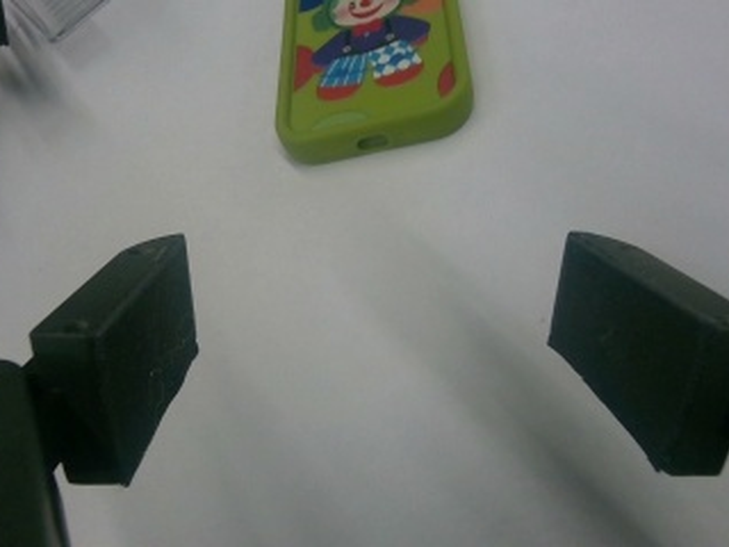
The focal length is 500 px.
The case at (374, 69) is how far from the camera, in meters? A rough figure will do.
0.19 m
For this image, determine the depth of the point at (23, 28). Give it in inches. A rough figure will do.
13 in
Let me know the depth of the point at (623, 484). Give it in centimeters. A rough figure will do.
12 cm
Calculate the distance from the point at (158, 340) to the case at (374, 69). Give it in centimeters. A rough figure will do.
15 cm
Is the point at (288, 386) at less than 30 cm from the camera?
yes
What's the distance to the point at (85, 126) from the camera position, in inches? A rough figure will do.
10 in
